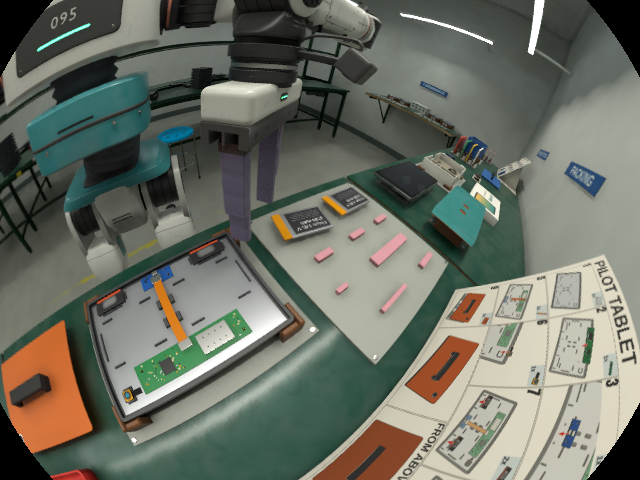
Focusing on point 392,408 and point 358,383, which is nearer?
point 392,408

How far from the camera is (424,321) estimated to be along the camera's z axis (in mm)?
305

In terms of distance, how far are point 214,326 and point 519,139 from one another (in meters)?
3.014

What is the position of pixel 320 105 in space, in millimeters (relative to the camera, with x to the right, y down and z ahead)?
(9, -2476, 3455)

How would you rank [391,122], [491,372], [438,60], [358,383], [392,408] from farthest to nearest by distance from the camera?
[391,122] > [438,60] > [358,383] > [392,408] > [491,372]

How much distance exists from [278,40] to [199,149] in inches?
98.73

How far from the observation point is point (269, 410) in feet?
0.610

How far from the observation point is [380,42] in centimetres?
210.7

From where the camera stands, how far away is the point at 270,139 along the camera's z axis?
0.238 m

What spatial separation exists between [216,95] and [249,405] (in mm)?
296

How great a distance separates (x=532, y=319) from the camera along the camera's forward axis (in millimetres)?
164

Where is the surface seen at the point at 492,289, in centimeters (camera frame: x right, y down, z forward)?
(29.2, 8.4, 27.8)

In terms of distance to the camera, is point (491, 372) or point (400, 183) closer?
point (491, 372)

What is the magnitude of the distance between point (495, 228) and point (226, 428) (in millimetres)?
880

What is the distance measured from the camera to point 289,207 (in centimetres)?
40.7

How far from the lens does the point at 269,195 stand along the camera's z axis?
0.979 feet

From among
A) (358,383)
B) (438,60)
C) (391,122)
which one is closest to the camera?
(358,383)

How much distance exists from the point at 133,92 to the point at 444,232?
0.700 m

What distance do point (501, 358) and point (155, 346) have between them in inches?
15.25

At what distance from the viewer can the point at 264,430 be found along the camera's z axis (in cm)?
16.8

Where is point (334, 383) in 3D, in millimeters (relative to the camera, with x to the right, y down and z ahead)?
(18, 175, 223)

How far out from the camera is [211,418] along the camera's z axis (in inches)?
6.34

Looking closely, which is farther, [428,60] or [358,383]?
[428,60]
